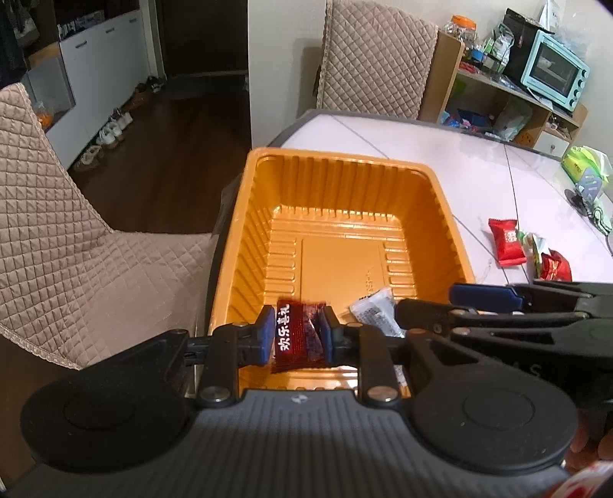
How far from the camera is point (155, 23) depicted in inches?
74.52

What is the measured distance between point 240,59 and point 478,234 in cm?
273.4

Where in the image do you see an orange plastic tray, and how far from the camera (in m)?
(337, 179), 0.321 m

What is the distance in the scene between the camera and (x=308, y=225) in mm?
329

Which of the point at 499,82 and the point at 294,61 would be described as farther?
the point at 294,61

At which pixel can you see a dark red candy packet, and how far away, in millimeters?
(301, 335), 152 millimeters

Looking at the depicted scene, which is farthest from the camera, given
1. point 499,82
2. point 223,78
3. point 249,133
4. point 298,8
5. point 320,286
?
point 223,78

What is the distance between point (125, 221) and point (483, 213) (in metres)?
1.469

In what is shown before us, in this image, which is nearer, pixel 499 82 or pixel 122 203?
pixel 499 82

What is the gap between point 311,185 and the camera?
32.5 centimetres

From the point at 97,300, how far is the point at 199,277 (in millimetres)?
288

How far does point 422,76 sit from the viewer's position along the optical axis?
924 mm

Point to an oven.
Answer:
[553,75]

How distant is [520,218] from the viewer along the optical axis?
0.378 metres

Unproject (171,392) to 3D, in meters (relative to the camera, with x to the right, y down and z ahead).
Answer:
(-0.031, 0.036, 0.057)

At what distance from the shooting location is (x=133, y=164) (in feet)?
5.080

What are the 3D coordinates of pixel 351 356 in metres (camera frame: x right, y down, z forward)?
(0.019, 0.042, 0.098)

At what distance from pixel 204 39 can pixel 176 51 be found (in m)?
0.339

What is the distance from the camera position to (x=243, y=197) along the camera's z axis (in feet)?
0.852

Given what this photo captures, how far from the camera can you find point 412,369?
3.07 inches
